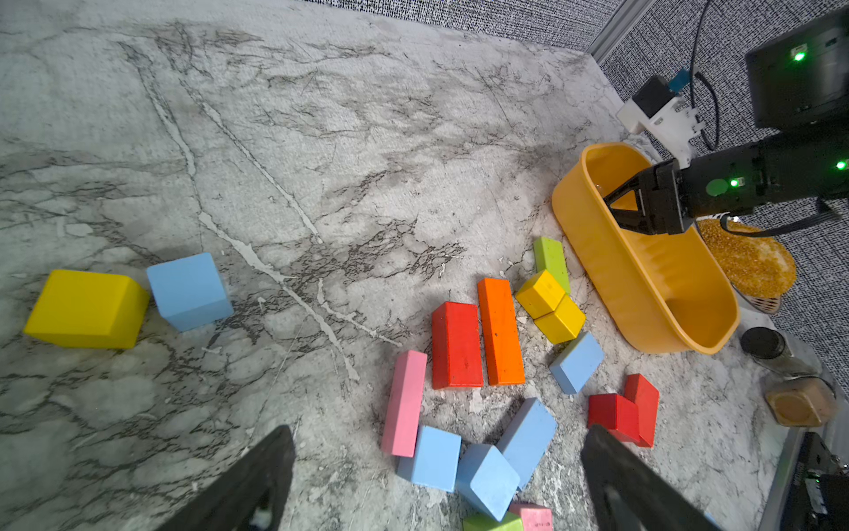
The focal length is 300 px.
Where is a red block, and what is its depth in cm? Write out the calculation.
Pixel: (458, 367)
Edge pixels: (433, 345), (480, 344)
Size in the image = √((480 − 433)² + (345 − 344)²) = 47 px
Physical size ≈ 3.5 cm
Distance = focal length × physical size / size in the image = 300 × 3.5 / 47 = 22.3 cm
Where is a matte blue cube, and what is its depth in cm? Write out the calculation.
Pixel: (193, 303)
Edge pixels: (179, 259), (200, 325)
Size in the image = √((200 − 179)² + (325 − 259)²) = 69 px
Physical size ≈ 3.7 cm
Distance = focal length × physical size / size in the image = 300 × 3.7 / 69 = 16.1 cm
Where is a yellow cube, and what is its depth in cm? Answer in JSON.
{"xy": [89, 308], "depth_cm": 14.2}
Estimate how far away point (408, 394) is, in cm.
18.9
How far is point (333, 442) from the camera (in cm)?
18.6
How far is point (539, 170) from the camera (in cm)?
39.2
